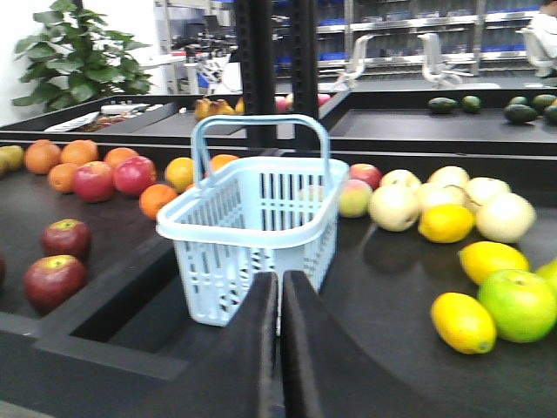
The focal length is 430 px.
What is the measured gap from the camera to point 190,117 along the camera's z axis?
192.2 centimetres

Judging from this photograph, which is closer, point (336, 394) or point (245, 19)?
point (336, 394)

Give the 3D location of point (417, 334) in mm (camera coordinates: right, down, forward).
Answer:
(169, 166, 517)

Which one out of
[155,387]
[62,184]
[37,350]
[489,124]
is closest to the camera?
[155,387]

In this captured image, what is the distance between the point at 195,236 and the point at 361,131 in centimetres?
106.5

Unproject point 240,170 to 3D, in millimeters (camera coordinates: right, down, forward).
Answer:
(-58, -43, 711)

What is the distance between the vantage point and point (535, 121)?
1.402 m

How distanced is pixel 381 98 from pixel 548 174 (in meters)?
0.932

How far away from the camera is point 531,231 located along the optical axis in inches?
28.94

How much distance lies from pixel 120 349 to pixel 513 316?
0.411m

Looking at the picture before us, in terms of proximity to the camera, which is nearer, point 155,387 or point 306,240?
point 155,387

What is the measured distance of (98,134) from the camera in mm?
1386

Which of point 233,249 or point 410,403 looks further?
point 233,249

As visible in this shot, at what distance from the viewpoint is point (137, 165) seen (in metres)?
0.987

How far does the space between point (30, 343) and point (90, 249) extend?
1.120 feet

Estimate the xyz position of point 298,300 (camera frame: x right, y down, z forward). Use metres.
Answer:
(0.005, 0.024, 0.097)

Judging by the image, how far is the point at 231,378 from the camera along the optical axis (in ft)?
0.223

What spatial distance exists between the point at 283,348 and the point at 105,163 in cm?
107.8

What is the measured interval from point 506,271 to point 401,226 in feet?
0.794

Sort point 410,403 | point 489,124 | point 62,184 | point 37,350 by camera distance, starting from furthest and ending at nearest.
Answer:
1. point 489,124
2. point 62,184
3. point 37,350
4. point 410,403

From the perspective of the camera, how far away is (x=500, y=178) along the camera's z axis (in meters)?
0.907

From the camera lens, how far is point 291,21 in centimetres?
98.2

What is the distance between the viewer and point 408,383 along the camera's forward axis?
1.477 feet
